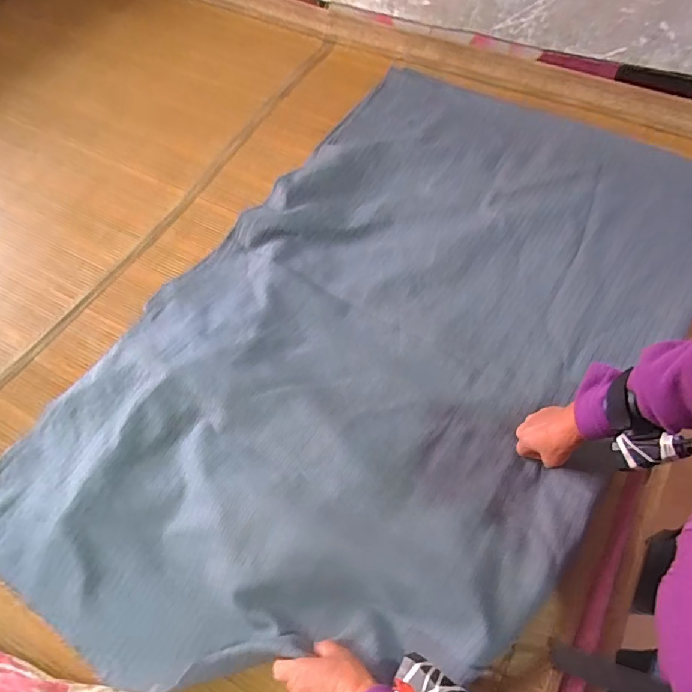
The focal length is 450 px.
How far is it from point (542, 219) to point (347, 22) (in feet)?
2.218

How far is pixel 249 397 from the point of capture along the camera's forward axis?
66.5 centimetres

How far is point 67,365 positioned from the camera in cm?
77.6

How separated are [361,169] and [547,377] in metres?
0.536

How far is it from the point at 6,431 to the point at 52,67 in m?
0.970

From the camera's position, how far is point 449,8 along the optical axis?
39.74 inches

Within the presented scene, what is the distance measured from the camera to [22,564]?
581mm

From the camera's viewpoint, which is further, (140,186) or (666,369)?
(140,186)

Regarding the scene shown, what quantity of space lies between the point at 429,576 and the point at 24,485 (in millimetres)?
564

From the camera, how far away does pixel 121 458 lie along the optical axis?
631mm

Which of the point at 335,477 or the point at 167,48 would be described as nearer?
the point at 335,477

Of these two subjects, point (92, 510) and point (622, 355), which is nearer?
point (92, 510)

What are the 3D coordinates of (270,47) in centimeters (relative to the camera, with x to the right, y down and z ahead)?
(-16.7, -69.8, 125.5)

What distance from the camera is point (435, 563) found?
49.5 cm

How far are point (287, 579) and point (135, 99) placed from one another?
1.093m

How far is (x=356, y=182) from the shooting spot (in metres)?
0.915

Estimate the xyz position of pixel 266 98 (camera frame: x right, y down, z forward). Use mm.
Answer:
(-162, -526, 1124)

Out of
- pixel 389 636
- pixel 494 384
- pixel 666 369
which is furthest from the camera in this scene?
pixel 494 384

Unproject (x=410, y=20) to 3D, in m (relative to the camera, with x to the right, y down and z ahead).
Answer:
(0.146, -0.659, 1.062)

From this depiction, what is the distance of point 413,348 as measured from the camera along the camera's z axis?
71.4 centimetres

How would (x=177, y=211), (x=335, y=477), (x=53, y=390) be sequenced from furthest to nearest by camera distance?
(x=177, y=211) > (x=53, y=390) > (x=335, y=477)

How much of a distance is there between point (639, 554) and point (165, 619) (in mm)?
591

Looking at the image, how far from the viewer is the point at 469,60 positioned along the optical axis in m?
1.032
